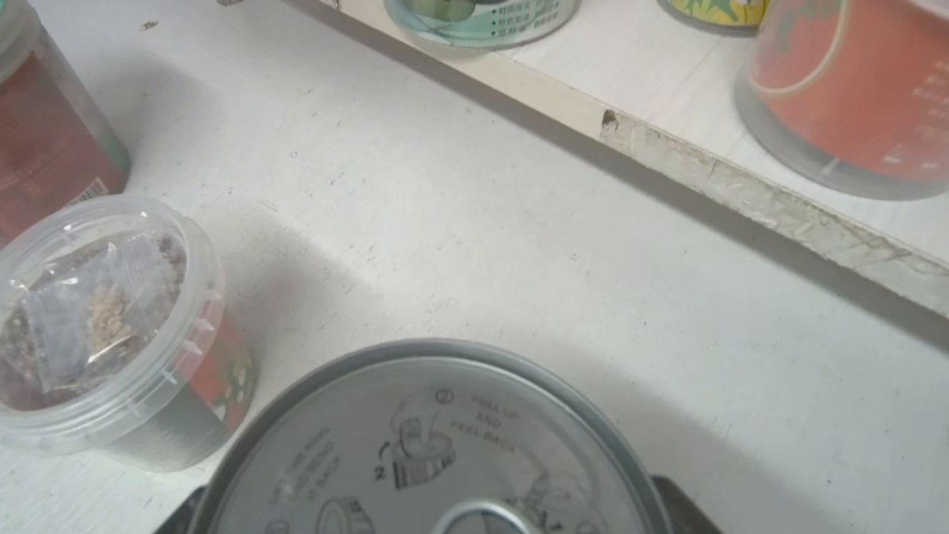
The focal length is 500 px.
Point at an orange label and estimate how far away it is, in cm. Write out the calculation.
Location: (901, 91)
Edges: (863, 168), (940, 18)
Span in pixels = √((940 - 863)² + (168 - 18)²) = 169 px
Real span ≈ 3.9 cm
Depth = focal length · real span / span in pixels = 500 · 3.9 / 169 = 11.5 cm
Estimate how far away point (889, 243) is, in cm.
13.1
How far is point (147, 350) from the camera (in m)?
0.13
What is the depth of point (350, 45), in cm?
30.7
